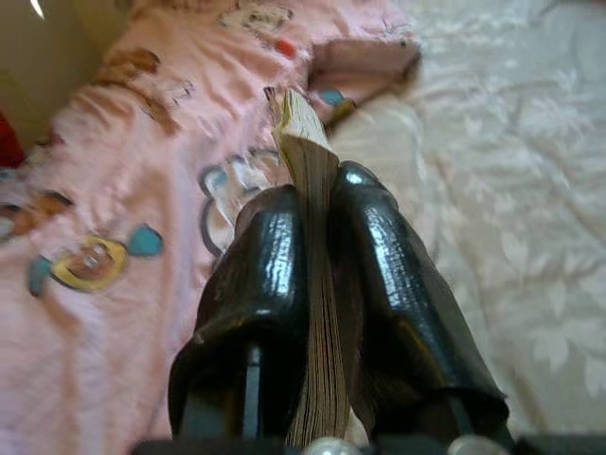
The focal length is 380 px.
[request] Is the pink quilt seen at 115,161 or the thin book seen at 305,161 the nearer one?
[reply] the thin book
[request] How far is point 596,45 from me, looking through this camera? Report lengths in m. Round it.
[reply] ~0.62m
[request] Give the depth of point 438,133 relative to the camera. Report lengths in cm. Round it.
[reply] ~53cm
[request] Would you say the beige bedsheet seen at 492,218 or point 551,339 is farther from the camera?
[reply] the beige bedsheet seen at 492,218
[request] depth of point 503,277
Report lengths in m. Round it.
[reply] ~0.37m
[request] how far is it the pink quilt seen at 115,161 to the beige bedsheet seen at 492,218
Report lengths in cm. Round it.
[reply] ~50cm
